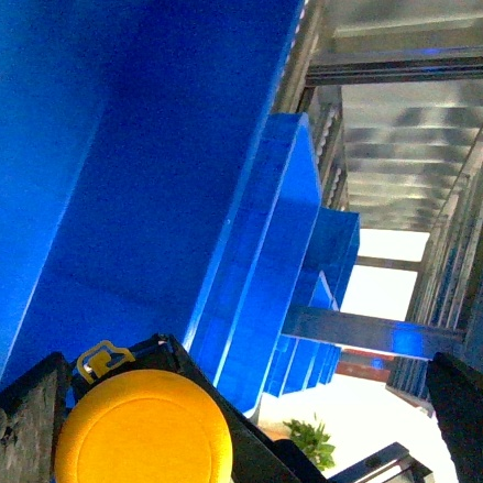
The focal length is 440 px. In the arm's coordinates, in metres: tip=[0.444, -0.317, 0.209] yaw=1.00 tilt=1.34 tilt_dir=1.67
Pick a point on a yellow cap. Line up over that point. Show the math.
Yellow cap: pixel (142, 446)
Spot straight below the gripper: (165, 358)
Gap right in the image ~ -0.006 m
Gap up in the image ~ -0.019 m
Image right, in the arm's axes = (cos(yaw), sin(yaw)) = (cos(1.00), sin(1.00)) = (0.540, 0.841)
Image up, in the arm's axes = (-sin(yaw), cos(yaw)) = (-0.841, 0.540)
Move = gap right * image right + gap up * image up = -0.006 * (0.540, 0.841) + (-0.019) * (-0.841, 0.540) = (0.013, -0.015) m
Target = tip + move = (0.444, -0.317) + (0.013, -0.015) = (0.457, -0.332) m
Length of the move = sqrt(0.013**2 + (-0.015)**2) = 0.01985 m
Lined up before moving (within 0.02 m)? 0.01985 < 0.02, so yes
